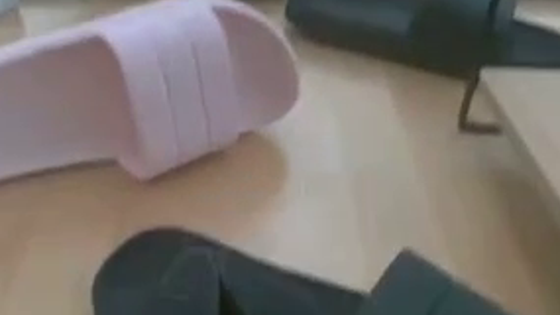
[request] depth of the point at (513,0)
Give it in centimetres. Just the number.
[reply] 56.1
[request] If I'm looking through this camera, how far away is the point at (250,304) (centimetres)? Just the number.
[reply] 8.6
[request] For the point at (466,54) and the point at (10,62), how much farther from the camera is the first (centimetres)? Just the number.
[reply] 18.1
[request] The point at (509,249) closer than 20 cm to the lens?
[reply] no
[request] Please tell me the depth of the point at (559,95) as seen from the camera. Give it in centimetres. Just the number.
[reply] 44.0
